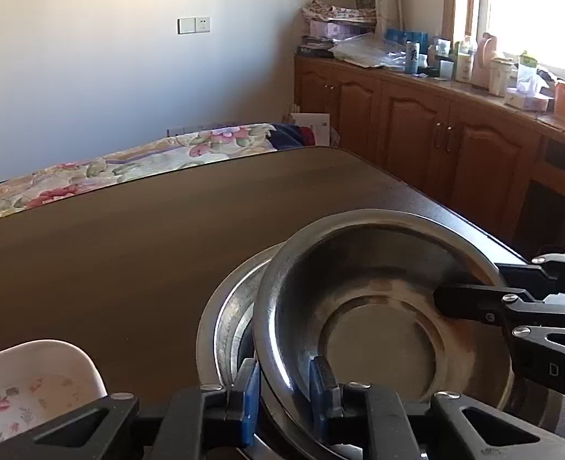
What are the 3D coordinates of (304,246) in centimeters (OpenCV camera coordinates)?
(1.0, 0.8, 18.6)

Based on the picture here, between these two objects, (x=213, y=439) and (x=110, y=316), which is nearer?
(x=213, y=439)

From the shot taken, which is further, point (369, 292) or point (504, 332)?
point (369, 292)

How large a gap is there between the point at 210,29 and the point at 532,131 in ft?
5.438

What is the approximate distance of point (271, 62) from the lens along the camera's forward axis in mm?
2226

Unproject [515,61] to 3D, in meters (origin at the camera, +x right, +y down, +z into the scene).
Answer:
(0.921, -0.703, 1.336)

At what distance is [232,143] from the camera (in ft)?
4.598

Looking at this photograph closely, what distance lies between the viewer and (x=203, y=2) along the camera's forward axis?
6.195ft

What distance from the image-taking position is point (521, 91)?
3.876ft

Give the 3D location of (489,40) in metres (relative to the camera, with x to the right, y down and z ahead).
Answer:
(0.821, -0.788, 1.356)

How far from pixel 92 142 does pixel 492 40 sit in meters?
1.951

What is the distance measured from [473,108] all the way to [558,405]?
1.376 m

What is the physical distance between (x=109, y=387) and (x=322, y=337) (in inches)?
5.08

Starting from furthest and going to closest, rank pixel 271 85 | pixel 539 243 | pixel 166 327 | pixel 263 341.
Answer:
pixel 271 85
pixel 539 243
pixel 166 327
pixel 263 341

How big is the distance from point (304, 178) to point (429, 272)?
0.952ft

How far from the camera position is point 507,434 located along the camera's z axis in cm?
7.0

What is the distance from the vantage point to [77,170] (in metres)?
1.242

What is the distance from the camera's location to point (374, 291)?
207 mm

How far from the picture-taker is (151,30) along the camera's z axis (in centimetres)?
183.9

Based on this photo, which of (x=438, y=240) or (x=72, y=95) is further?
(x=72, y=95)

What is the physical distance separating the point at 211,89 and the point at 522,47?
1620mm

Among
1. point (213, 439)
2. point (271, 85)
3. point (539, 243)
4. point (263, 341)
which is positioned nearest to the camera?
point (213, 439)

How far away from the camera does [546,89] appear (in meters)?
1.210
